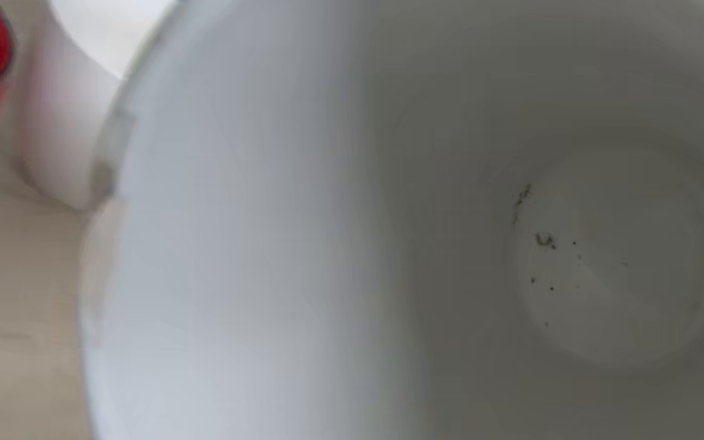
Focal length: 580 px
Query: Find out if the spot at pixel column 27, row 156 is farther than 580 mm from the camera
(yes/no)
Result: no
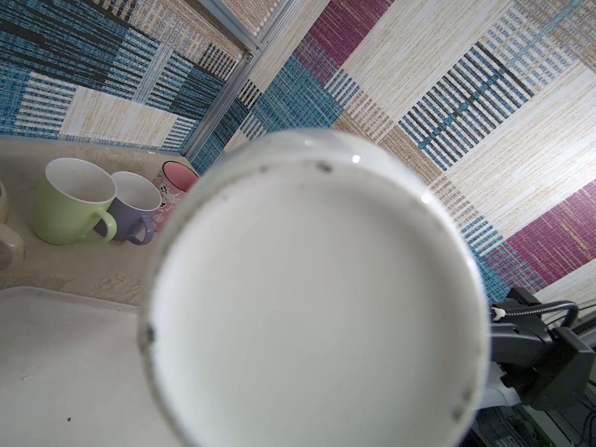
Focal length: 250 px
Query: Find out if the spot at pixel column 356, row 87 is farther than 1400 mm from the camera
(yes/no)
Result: no
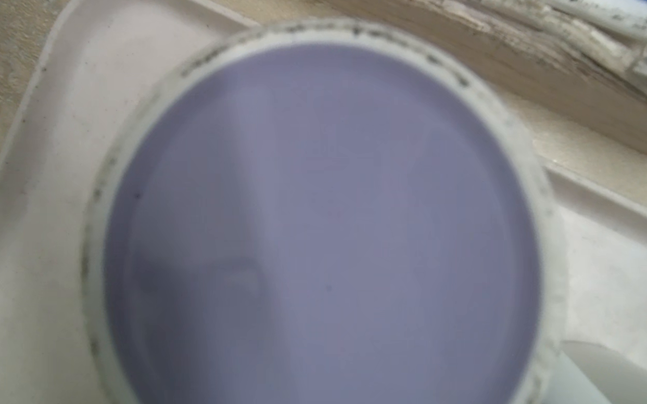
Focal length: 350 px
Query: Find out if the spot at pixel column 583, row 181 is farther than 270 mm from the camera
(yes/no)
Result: no
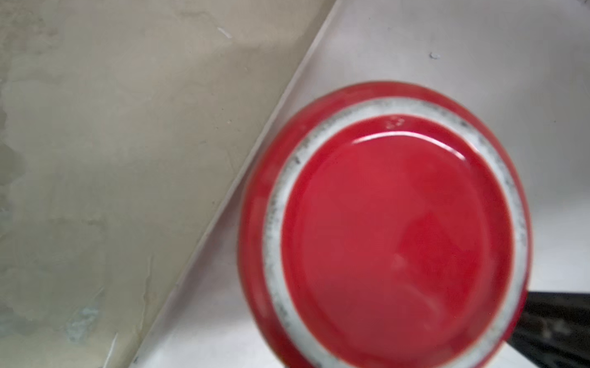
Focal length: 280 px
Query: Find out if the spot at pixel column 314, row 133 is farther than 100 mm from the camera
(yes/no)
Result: no
